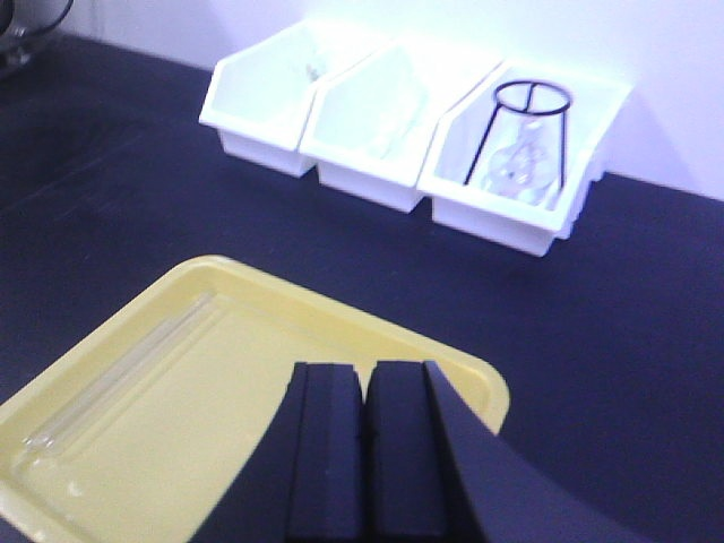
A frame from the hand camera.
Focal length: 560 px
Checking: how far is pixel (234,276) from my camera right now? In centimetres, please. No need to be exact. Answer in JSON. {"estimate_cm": 53}
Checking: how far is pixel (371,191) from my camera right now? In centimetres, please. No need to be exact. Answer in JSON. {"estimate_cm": 66}
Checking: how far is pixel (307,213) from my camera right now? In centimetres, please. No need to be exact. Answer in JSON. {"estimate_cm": 66}
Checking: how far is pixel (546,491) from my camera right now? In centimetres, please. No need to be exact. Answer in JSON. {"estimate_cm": 8}
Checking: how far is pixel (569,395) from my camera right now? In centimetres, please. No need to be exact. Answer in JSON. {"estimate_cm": 45}
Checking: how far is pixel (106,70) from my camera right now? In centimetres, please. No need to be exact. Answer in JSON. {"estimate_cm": 100}
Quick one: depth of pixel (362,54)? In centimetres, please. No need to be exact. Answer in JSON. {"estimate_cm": 79}
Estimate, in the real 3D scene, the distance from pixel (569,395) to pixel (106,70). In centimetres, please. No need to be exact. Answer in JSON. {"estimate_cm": 94}
